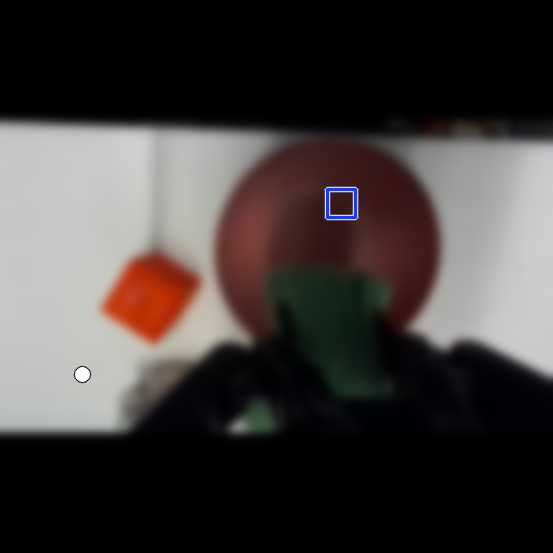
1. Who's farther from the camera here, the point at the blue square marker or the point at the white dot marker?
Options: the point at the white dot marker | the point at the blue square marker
the point at the white dot marker
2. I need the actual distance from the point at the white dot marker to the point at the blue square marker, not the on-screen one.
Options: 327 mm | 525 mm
327 mm
